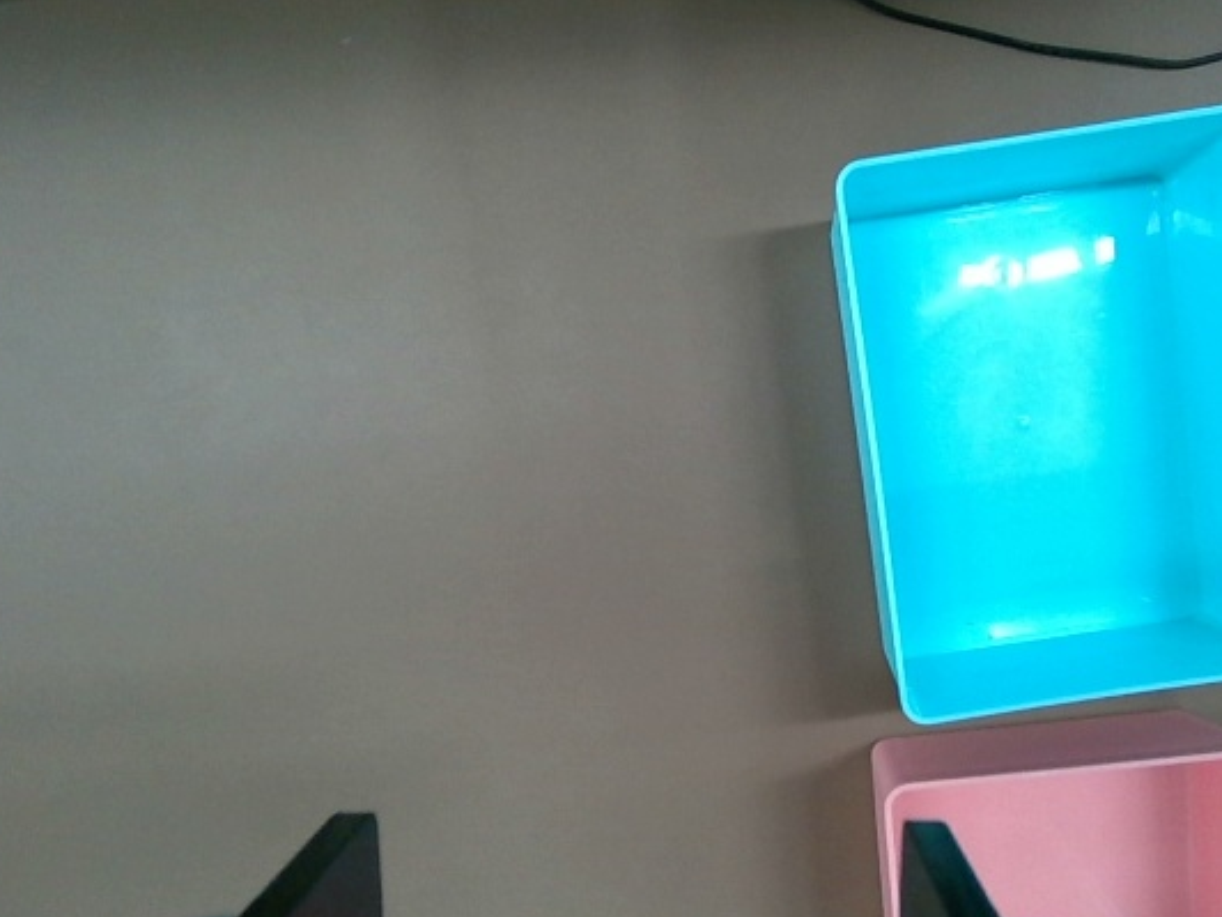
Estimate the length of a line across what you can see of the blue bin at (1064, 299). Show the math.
Actual size ≈ 32.0 cm
Opposite edges: (1047, 133), (1118, 692)
Size in the image = sqrt((1118 - 1047)^2 + (692 - 133)^2) = 563 px
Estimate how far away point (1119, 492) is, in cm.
59.4
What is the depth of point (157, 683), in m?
0.612
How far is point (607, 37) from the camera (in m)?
0.564
